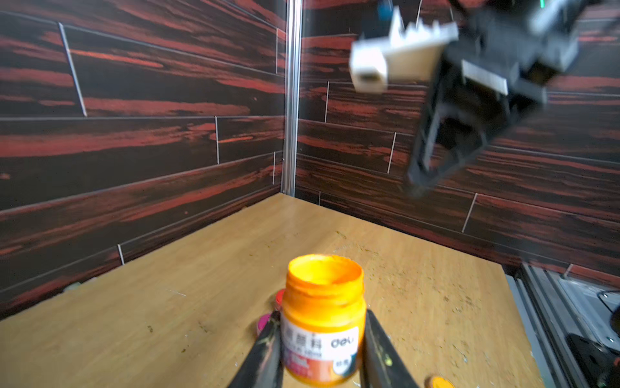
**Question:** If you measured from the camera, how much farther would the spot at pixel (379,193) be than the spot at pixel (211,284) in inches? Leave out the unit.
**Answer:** 10.6

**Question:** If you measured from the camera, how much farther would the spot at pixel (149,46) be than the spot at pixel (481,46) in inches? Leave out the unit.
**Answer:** 9.8

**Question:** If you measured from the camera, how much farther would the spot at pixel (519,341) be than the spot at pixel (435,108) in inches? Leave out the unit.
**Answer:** 8.4

